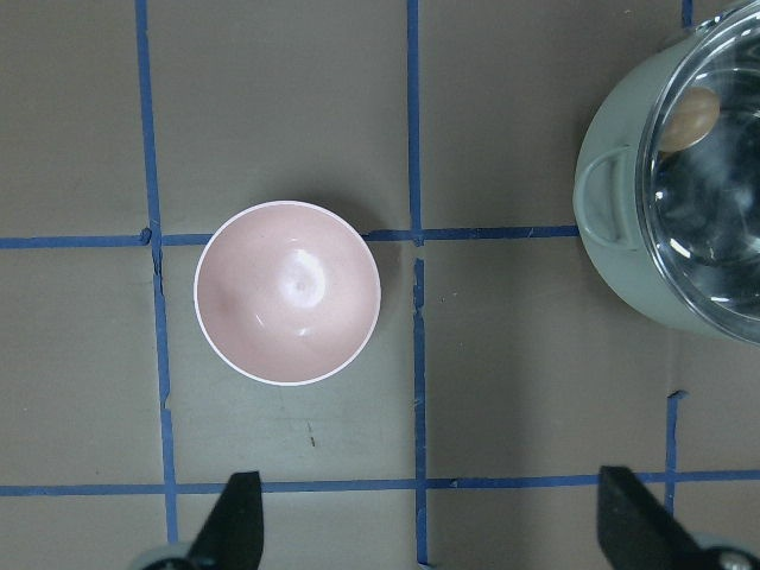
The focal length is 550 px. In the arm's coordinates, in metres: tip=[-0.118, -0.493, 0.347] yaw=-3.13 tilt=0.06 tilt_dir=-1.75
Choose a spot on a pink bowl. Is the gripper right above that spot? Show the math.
Pink bowl: at (289, 282)
Spot straight below the gripper: (395, 329)
Error right in the picture ≈ -0.096 m
Error up in the picture ≈ 0.047 m
Picture right, in the arm's axes = (cos(yaw), sin(yaw)) = (cos(-3.13), sin(-3.13)) = (-1.000, -0.012)
Picture up, in the arm's axes = (-sin(yaw), cos(yaw)) = (0.012, -1.000)
Move = error right * picture right + error up * picture up = -0.096 * (-1.000, -0.012) + 0.047 * (0.012, -1.000) = (0.097, -0.046) m
Goal = tip + move = (-0.118, -0.493) + (0.097, -0.046) = (-0.021, -0.539) m
Distance to move = sqrt(0.097^2 + (-0.046)^2) = 0.107 m
Lined up (within 0.02 m)? 0.107 >= 0.02, so no
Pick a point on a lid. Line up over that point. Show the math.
Lid: at (697, 198)
Spot straight below the gripper: (395, 329)
Error right in the picture ≈ 0.256 m
Error up in the picture ≈ 0.112 m
Picture right, in the arm's axes = (cos(yaw), sin(yaw)) = (cos(-3.13), sin(-3.13)) = (-1.000, -0.012)
Picture up, in the arm's axes = (-sin(yaw), cos(yaw)) = (0.012, -1.000)
Move = error right * picture right + error up * picture up = 0.256 * (-1.000, -0.012) + 0.112 * (0.012, -1.000) = (-0.255, -0.115) m
Goal = tip + move = (-0.118, -0.493) + (-0.255, -0.115) = (-0.373, -0.608) m
Distance to move = sqrt((-0.255)^2 + (-0.115)^2) = 0.280 m
Lined up before moving (within 0.02 m)? 0.280 >= 0.02, so no
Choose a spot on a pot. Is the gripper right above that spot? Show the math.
Pot: at (666, 196)
Spot straight below the gripper: (395, 329)
Error right in the picture ≈ 0.230 m
Error up in the picture ≈ 0.114 m
Picture right, in the arm's axes = (cos(yaw), sin(yaw)) = (cos(-3.13), sin(-3.13)) = (-1.000, -0.012)
Picture up, in the arm's axes = (-sin(yaw), cos(yaw)) = (0.012, -1.000)
Move = error right * picture right + error up * picture up = 0.230 * (-1.000, -0.012) + 0.114 * (0.012, -1.000) = (-0.229, -0.117) m
Goal = tip + move = (-0.118, -0.493) + (-0.229, -0.117) = (-0.347, -0.610) m
Distance to move = sqrt((-0.229)^2 + (-0.117)^2) = 0.257 m
Lined up (within 0.02 m)? 0.257 >= 0.02, so no
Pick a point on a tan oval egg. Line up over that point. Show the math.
Tan oval egg: at (692, 119)
Spot straight below the gripper: (395, 329)
Error right in the picture ≈ 0.232 m
Error up in the picture ≈ 0.170 m
Picture right, in the arm's axes = (cos(yaw), sin(yaw)) = (cos(-3.13), sin(-3.13)) = (-1.000, -0.012)
Picture up, in the arm's axes = (-sin(yaw), cos(yaw)) = (0.012, -1.000)
Move = error right * picture right + error up * picture up = 0.232 * (-1.000, -0.012) + 0.170 * (0.012, -1.000) = (-0.230, -0.173) m
Goal = tip + move = (-0.118, -0.493) + (-0.230, -0.173) = (-0.348, -0.666) m
Distance to move = sqrt((-0.230)^2 + (-0.173)^2) = 0.288 m
Lined up before moving (within 0.02 m)? 0.288 >= 0.02, so no
